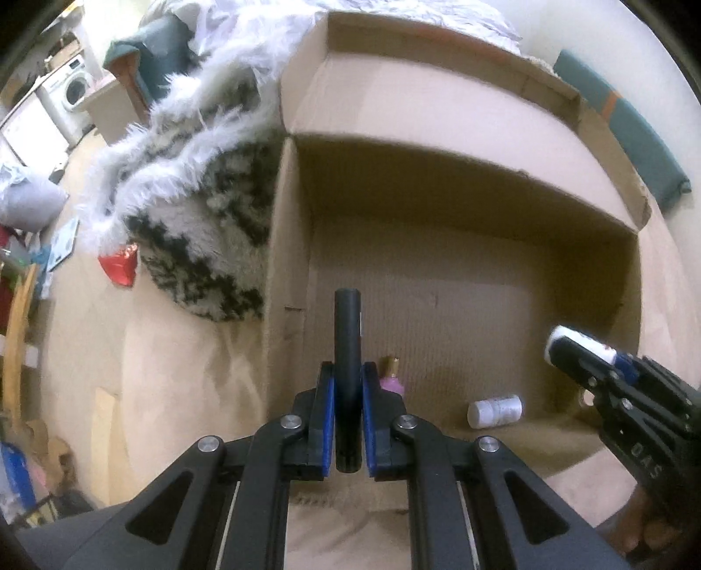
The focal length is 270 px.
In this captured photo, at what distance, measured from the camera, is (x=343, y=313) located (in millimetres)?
110

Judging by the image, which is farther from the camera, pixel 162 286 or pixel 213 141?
pixel 162 286

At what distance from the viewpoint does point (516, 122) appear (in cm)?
14.3

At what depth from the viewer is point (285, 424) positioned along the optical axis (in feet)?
0.251

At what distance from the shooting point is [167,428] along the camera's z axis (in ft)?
0.611

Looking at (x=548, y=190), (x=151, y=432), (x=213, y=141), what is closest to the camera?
(x=548, y=190)

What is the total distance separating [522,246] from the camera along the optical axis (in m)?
0.222

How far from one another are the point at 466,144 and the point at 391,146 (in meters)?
0.045

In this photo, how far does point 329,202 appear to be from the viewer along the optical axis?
0.616 feet

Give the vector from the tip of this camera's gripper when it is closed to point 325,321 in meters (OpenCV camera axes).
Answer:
(-0.017, -0.016, 0.082)

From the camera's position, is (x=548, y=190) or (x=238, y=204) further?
(x=238, y=204)

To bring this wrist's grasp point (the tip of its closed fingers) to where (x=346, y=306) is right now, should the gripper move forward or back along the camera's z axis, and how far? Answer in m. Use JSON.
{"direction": "back", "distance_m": 0.020}

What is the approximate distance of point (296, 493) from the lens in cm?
11.4

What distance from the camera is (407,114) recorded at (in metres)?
0.124

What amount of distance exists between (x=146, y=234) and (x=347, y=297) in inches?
6.91

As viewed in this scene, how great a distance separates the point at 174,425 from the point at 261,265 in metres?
0.168

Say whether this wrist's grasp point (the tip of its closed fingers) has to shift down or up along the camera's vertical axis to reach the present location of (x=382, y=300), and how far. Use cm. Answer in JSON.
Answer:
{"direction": "up", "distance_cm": 3.3}

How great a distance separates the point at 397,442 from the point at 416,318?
0.151m

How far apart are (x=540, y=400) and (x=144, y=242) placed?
407 millimetres

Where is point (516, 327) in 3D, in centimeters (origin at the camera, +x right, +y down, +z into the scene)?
(15.9, 2.8, 21.9)

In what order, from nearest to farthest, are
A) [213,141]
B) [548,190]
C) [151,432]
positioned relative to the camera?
1. [548,190]
2. [213,141]
3. [151,432]

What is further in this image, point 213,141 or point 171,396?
point 171,396

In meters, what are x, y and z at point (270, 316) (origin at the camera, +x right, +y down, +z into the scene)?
(-0.032, 0.008, 0.108)

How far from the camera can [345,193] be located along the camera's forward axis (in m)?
0.170

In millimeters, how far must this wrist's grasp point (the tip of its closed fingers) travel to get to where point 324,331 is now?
83

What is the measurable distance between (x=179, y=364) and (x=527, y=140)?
0.336 metres

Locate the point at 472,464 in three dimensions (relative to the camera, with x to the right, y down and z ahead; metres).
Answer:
(0.036, 0.048, 0.061)
